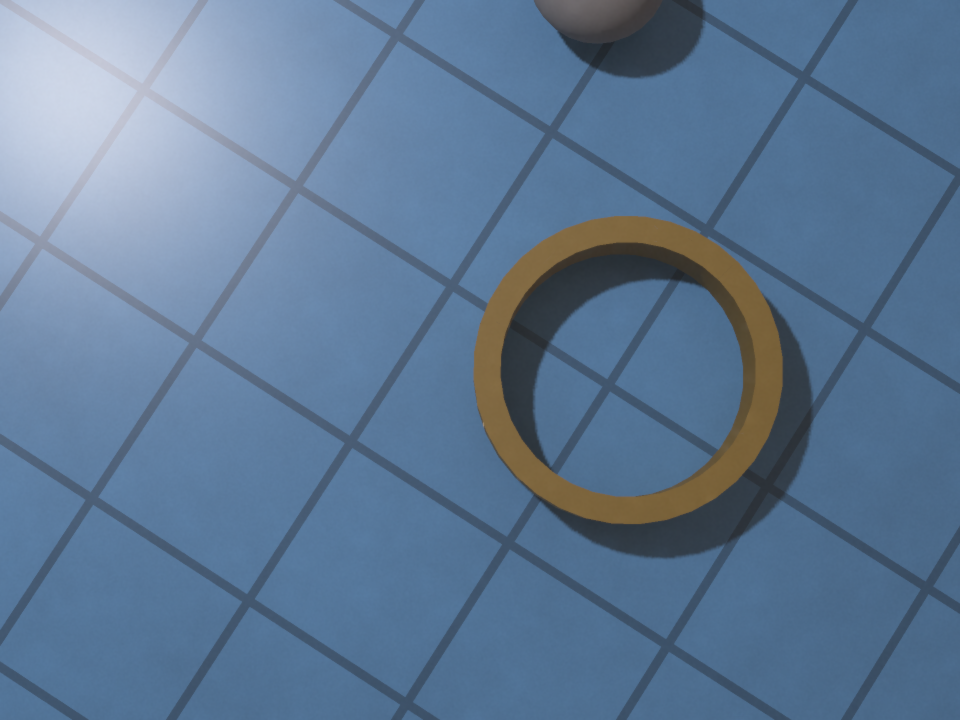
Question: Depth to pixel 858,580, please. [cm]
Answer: roughly 50.9 centimetres

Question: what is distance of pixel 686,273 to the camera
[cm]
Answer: roughly 51.6 centimetres

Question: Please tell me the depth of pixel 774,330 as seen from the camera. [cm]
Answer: roughly 49.1 centimetres

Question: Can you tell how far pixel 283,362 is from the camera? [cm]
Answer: roughly 51.5 centimetres

